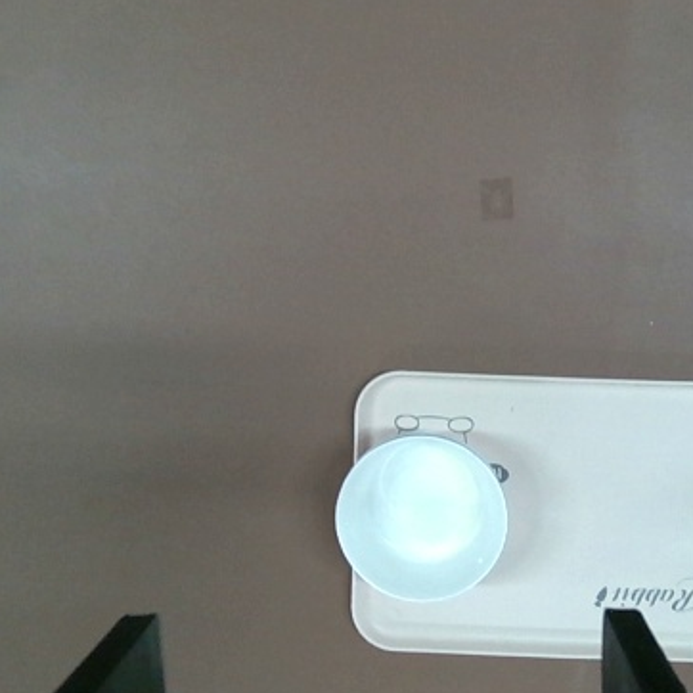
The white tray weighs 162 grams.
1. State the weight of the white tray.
162 grams
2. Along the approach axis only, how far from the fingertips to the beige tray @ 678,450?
Roughly 15.5 inches
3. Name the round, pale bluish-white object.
A bowl or cup
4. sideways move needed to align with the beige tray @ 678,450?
7.7 inches to the right
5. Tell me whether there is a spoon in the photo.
No, there isn't.
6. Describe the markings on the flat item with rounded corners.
It has dark line drawings and the word "Rabbit" printed upside down in a decorative script.
